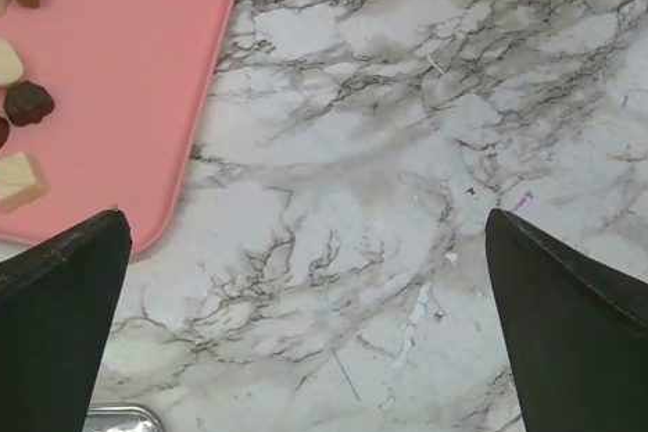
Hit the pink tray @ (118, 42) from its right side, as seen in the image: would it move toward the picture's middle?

no

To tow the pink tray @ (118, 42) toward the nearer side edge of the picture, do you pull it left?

yes

